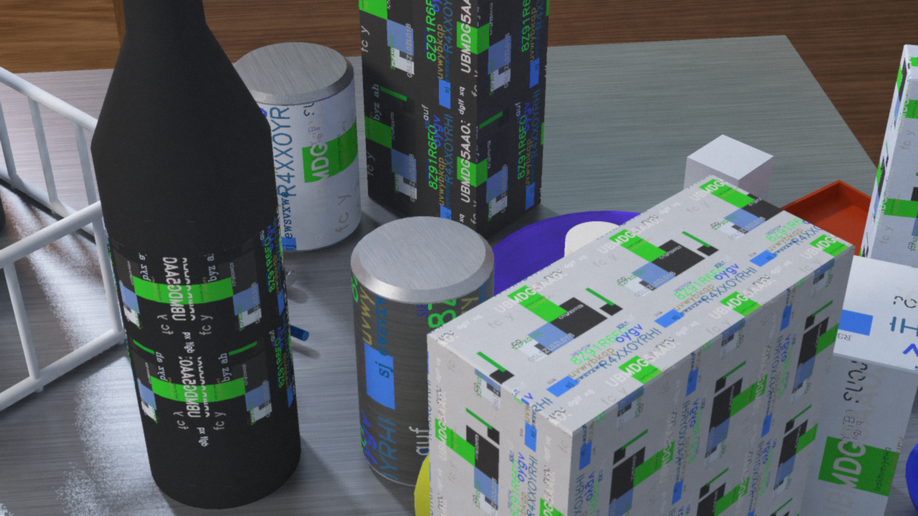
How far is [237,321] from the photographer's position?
589mm

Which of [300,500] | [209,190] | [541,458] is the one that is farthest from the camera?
[300,500]

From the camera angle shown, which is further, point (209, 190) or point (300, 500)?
point (300, 500)

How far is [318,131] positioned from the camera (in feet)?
2.537

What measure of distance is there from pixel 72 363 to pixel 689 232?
388 mm

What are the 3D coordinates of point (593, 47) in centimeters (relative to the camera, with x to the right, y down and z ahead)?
(10.5, -16.5, 104.8)

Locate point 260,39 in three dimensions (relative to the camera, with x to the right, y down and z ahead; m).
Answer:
(-0.424, -0.469, 2.866)

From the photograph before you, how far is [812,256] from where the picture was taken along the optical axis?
1.537 ft

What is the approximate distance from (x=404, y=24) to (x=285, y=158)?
0.104m

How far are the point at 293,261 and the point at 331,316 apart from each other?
0.197 feet

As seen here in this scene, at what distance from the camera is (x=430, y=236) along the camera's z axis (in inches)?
24.55

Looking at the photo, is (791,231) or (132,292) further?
(132,292)

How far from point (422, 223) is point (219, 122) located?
0.125m

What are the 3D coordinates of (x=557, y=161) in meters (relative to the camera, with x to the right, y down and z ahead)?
(0.067, -0.065, 0.910)

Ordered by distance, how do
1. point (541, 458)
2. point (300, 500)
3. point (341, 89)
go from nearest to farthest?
point (541, 458), point (300, 500), point (341, 89)

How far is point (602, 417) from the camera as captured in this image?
40.3 centimetres

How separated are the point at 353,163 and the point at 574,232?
9.73 inches

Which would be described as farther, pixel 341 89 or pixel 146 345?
pixel 341 89

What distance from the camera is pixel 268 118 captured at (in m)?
0.765

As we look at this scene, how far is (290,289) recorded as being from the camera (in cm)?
79.3

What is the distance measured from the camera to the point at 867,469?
0.571 meters

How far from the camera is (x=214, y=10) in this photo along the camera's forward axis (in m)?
2.981

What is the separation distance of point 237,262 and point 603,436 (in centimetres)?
22.1
